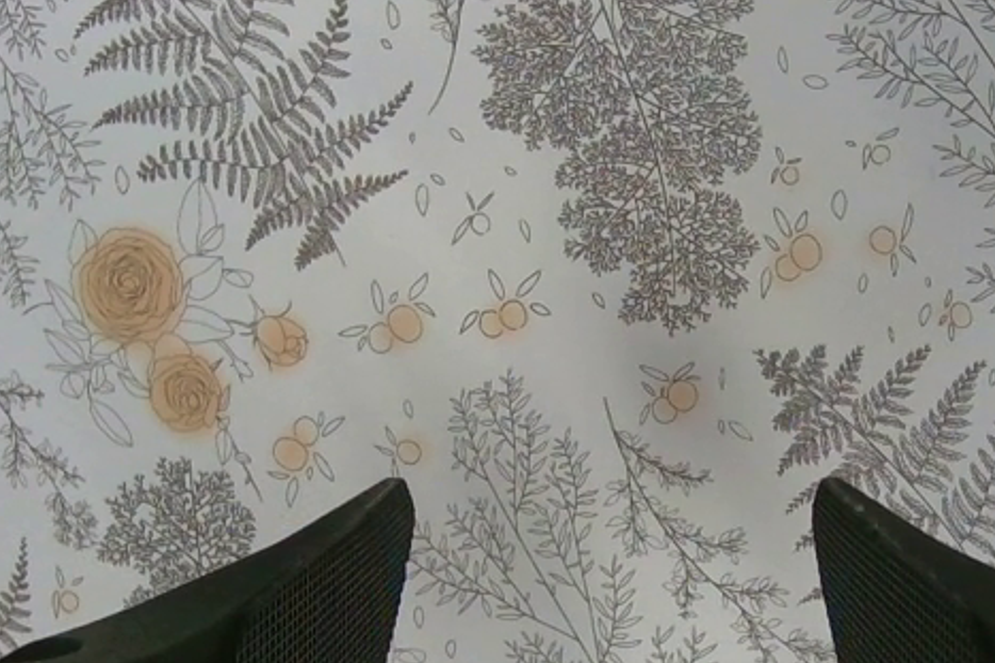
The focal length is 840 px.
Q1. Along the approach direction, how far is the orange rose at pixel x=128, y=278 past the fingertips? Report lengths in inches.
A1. 5.1 inches.

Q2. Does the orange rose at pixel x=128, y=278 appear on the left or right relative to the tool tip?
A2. Left.

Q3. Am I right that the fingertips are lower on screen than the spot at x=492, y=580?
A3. No.

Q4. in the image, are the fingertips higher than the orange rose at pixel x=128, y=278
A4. No.

